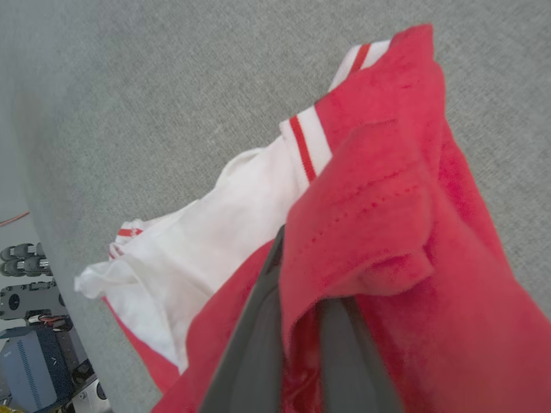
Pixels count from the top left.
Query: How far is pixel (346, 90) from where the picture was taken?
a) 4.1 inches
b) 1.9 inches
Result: a
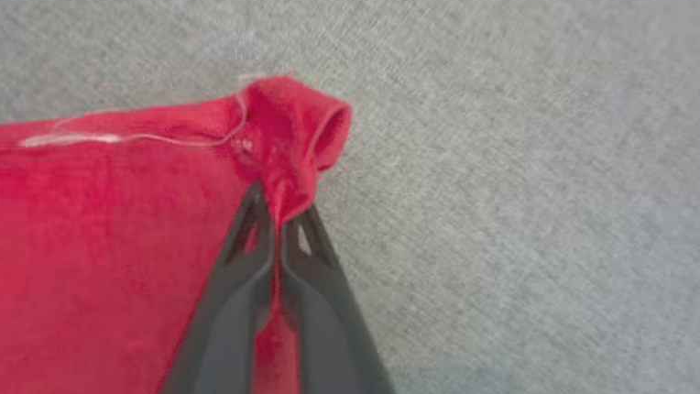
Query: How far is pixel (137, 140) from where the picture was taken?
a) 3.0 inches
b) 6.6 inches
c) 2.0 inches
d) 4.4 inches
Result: d
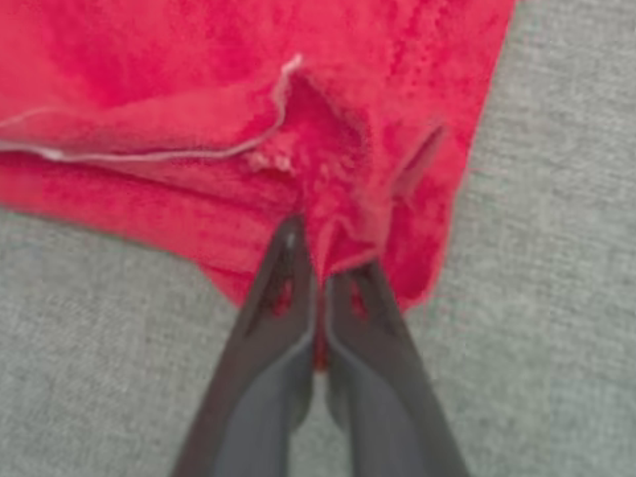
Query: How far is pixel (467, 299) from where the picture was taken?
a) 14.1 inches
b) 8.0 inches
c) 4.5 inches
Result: c
